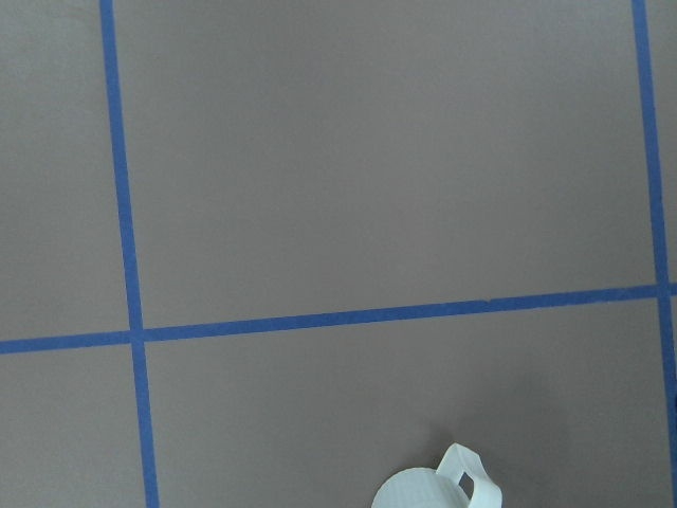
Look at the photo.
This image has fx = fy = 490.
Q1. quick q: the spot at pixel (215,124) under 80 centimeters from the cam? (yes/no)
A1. yes

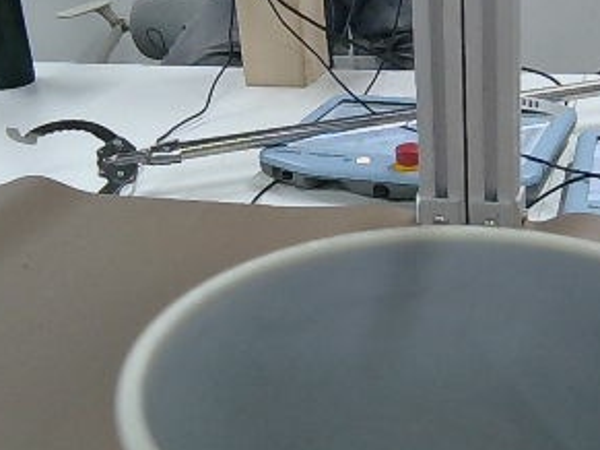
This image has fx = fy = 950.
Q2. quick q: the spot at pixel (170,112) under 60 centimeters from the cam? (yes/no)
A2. no

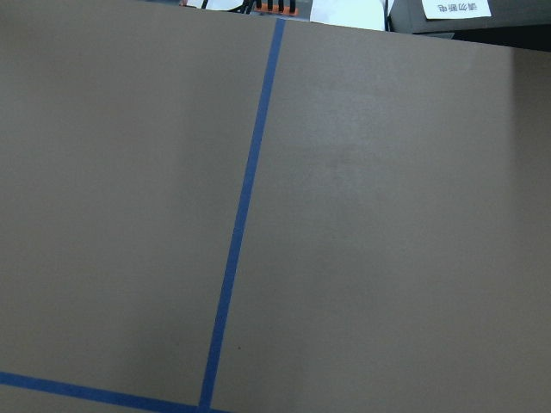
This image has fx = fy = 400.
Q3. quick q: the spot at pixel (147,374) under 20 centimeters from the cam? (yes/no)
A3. no

